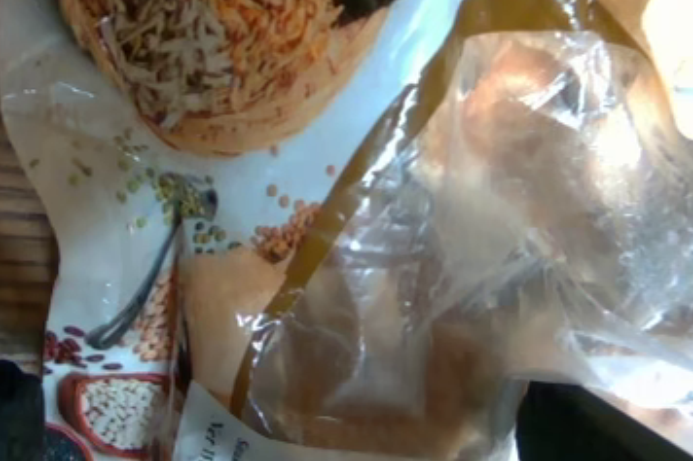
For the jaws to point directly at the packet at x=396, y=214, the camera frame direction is up.
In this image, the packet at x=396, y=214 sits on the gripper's right.
